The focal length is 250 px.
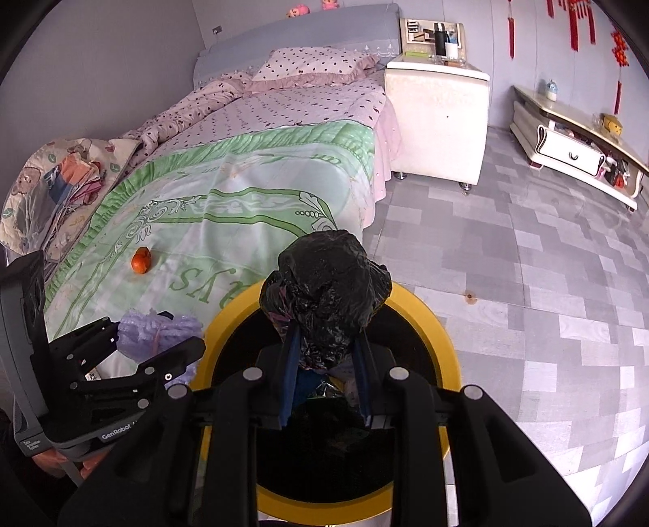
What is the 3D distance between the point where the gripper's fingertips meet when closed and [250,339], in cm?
17.2

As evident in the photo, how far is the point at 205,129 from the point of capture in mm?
1007

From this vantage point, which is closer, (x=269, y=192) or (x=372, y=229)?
(x=269, y=192)

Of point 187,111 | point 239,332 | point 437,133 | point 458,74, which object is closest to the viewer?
point 239,332

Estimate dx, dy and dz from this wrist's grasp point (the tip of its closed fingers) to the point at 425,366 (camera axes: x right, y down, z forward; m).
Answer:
(0.099, 0.067, 0.092)

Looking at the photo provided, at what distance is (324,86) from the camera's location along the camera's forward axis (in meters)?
1.16

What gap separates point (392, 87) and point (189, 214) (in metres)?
0.92

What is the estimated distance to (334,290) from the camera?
11.7cm

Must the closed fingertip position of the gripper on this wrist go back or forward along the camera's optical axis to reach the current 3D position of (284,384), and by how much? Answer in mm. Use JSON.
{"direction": "back", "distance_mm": 54}

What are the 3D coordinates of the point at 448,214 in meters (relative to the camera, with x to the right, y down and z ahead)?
(0.536, -0.213, 0.987)

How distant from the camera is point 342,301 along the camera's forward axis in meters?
0.12

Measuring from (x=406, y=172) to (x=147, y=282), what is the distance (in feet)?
4.06

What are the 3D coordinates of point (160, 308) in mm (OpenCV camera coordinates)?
(-258, 71, 323)

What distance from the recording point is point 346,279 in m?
0.12

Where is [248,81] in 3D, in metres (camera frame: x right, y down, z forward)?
(-0.548, -1.300, 1.369)

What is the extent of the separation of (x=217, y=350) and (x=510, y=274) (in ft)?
3.13

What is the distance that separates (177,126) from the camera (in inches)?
44.86

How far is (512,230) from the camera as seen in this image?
0.87m

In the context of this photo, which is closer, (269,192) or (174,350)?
(174,350)

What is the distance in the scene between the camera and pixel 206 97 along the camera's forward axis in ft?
4.37

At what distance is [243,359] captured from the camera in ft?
0.85

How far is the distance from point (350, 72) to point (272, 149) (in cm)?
96.1

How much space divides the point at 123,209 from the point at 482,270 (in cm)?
131.4

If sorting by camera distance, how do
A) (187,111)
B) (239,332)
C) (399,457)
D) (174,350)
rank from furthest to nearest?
(187,111)
(239,332)
(174,350)
(399,457)

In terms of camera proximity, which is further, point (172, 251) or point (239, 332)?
point (172, 251)

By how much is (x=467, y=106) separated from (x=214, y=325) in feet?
3.71

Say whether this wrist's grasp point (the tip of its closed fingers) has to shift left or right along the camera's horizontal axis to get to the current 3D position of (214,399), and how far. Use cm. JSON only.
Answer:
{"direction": "left", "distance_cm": 3.8}
